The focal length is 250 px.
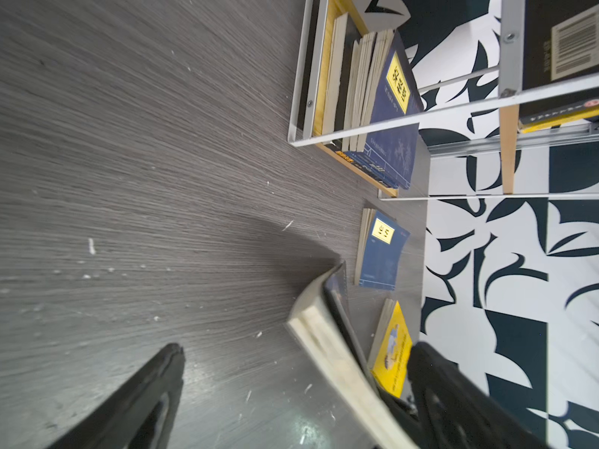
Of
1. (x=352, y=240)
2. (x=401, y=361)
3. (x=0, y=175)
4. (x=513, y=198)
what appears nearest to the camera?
(x=0, y=175)

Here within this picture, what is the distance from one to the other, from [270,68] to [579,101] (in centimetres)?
25.9

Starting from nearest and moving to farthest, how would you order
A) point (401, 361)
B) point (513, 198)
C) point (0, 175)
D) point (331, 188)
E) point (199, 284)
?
1. point (0, 175)
2. point (199, 284)
3. point (331, 188)
4. point (401, 361)
5. point (513, 198)

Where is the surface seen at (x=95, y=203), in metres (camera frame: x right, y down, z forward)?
(-0.132, -0.013, 0.159)

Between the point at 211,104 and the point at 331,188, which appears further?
the point at 331,188

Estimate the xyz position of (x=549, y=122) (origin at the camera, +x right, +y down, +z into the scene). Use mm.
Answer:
(195, -75, 198)

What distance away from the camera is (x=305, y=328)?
19.8 centimetres

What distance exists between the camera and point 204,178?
0.709ft

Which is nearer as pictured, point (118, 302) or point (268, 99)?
point (118, 302)

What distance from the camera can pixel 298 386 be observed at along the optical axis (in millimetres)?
327

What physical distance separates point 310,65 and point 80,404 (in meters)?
0.353

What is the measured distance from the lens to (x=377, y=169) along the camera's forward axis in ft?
1.116

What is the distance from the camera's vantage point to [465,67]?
532mm

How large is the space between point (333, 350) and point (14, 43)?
262 mm

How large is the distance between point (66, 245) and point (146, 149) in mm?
76

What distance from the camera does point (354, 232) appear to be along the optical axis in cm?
44.4

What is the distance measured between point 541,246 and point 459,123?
1.279 feet

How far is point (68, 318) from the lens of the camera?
15.3 cm

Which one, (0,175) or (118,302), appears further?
(118,302)

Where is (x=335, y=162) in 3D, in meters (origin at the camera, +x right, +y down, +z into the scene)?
(0.055, -0.088, 0.382)

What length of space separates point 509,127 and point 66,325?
34.6 cm

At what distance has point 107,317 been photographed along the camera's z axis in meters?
0.168

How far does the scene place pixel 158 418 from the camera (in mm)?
82
